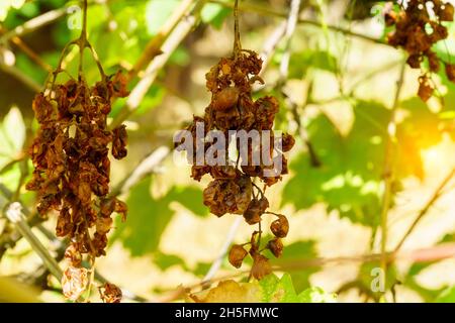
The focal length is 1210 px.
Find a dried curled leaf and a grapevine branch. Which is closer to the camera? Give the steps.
Dried curled leaf: pixel (74, 282), depth ≈ 74.6 cm
Grapevine branch: pixel (390, 169), depth ≈ 103.9 cm
Depths: 74.6 < 103.9
Closer: dried curled leaf
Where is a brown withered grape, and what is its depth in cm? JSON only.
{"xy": [77, 162], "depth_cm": 72.6}
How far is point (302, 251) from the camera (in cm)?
122.9
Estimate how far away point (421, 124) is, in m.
1.19
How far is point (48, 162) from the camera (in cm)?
72.5
